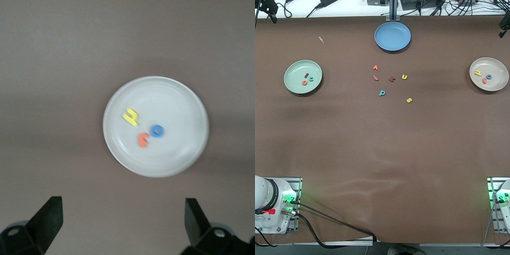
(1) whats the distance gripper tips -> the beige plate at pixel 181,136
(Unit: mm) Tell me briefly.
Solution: 268 mm away.
